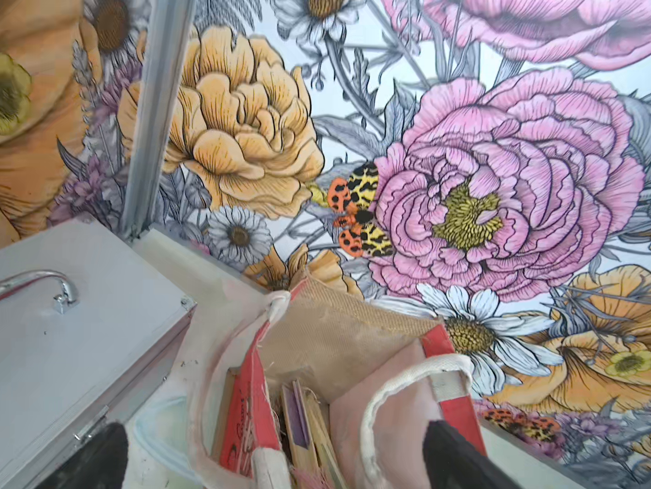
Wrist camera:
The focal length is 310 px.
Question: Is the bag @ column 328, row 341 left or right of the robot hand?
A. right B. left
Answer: A.

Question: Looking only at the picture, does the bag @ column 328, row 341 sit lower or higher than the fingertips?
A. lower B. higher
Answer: B.

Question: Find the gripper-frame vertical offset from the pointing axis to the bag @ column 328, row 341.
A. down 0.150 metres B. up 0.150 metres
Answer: A.

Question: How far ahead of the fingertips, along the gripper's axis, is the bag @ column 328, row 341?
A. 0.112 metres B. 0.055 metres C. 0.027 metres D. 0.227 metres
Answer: D.

